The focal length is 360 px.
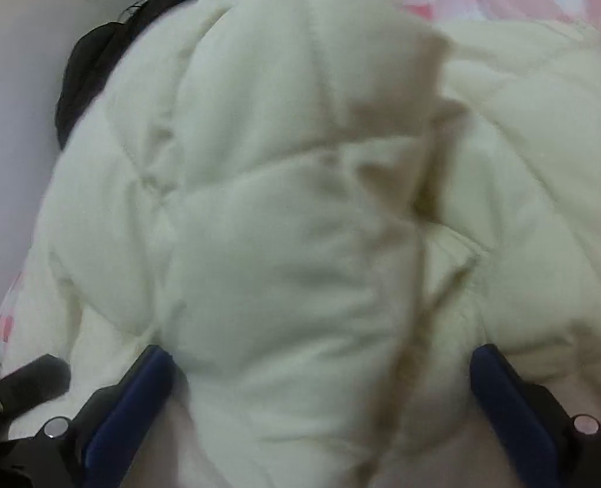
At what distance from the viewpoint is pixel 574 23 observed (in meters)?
0.15

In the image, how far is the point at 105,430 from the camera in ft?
0.21

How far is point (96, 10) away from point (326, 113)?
5.024ft

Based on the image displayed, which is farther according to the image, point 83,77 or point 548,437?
point 83,77

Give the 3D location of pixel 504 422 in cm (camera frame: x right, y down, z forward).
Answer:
(5.2, 4.7, 7.4)

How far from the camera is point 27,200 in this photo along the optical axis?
817 mm

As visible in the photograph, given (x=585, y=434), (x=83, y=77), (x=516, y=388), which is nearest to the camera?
(x=585, y=434)

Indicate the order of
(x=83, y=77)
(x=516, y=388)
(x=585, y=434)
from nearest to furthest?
(x=585, y=434) → (x=516, y=388) → (x=83, y=77)

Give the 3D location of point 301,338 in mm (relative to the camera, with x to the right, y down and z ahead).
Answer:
(0, 24, 90)

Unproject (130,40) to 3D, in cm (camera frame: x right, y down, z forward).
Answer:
(-49.6, -58.0, 83.4)

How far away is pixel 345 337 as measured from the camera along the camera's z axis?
0.287 ft

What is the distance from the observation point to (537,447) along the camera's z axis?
58 mm

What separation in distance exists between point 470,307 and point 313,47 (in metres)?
0.09

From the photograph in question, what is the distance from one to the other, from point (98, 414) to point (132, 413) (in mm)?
10

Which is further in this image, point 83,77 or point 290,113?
point 83,77

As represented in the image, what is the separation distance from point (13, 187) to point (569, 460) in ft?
3.83

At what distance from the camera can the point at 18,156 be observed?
80.1 cm

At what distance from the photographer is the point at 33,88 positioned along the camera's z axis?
83.9 cm

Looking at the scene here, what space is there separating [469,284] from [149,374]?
0.10 metres

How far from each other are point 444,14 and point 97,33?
108.7 cm

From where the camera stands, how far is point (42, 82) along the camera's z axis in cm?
86.4

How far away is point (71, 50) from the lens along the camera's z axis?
95.1 centimetres
